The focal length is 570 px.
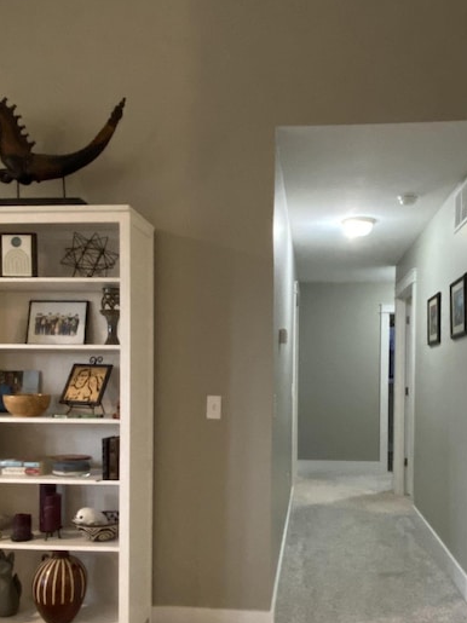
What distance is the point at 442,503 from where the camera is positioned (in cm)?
353

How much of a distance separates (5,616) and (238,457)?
124 centimetres

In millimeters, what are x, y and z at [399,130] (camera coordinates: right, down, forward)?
(768, -819, 2699)

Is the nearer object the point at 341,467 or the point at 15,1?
the point at 15,1

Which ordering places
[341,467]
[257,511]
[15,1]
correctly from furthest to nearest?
[341,467], [15,1], [257,511]

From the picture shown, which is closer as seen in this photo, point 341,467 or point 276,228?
point 276,228

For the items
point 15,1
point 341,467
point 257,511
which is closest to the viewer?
point 257,511

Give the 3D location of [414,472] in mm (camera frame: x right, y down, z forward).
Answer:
(1548, 1376, 4645)

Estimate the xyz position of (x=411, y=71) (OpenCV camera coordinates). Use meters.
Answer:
(0.80, -1.05, 2.66)

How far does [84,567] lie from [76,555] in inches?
7.7

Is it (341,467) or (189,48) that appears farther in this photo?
(341,467)

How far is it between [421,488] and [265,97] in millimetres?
3104

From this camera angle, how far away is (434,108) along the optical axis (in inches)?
104

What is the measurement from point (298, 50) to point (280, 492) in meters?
2.37

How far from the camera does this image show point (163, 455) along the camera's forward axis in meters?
2.61

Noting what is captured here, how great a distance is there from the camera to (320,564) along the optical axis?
11.3ft

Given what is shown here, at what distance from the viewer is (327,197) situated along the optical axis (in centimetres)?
365

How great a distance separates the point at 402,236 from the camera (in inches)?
184

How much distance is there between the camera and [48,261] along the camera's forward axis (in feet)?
9.05

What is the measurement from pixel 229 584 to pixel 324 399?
4730 millimetres

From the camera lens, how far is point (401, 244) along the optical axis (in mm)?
4988

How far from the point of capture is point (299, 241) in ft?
16.1

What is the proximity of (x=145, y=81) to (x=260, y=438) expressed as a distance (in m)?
1.73
